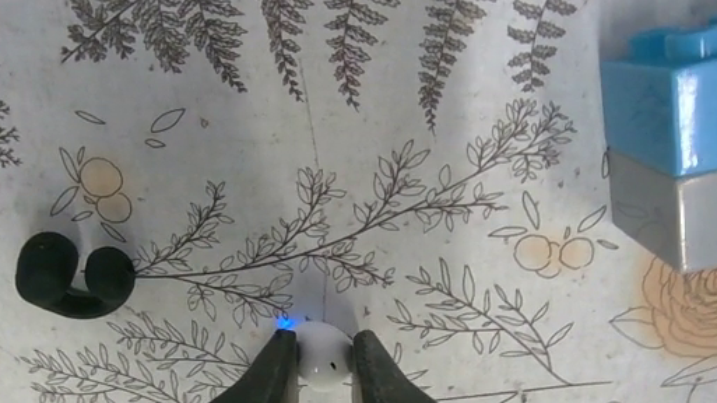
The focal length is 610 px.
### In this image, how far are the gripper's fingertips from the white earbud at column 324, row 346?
0.1 inches.

